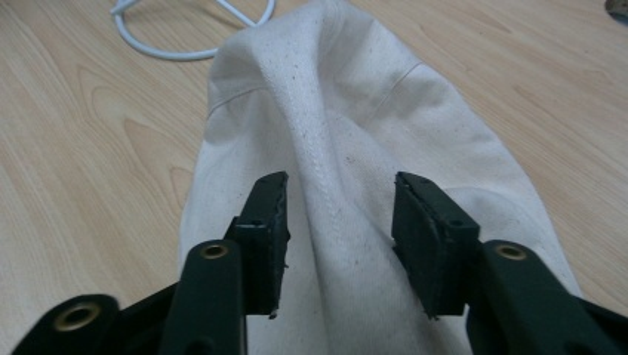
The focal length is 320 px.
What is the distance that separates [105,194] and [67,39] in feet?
0.518

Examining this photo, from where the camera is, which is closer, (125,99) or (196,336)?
(196,336)

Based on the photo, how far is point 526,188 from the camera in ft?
0.606

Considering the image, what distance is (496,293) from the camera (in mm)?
60

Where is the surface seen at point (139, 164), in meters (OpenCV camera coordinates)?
(-0.111, -0.009, 0.207)

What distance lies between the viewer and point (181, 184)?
200mm

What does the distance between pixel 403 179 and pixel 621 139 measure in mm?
218

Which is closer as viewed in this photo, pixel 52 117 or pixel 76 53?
pixel 52 117

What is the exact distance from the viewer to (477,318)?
0.070 m

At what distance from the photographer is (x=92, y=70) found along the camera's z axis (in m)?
0.245

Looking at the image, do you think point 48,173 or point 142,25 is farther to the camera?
point 142,25

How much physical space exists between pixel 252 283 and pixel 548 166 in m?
0.216

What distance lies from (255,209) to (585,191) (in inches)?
8.68

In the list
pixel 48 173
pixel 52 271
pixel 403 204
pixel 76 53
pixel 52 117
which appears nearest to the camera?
pixel 403 204

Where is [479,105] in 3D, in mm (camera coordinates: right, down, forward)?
(120, -52, 231)

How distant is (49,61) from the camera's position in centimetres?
24.9

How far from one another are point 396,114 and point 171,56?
0.177 m

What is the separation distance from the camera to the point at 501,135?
8.62 inches

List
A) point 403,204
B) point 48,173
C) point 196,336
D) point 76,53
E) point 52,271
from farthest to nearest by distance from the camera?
point 76,53
point 48,173
point 52,271
point 403,204
point 196,336

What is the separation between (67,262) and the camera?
0.178 meters

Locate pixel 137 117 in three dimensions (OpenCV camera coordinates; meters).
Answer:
(-0.123, -0.043, 0.225)

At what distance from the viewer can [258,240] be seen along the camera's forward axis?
0.075 metres

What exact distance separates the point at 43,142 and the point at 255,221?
0.720ft
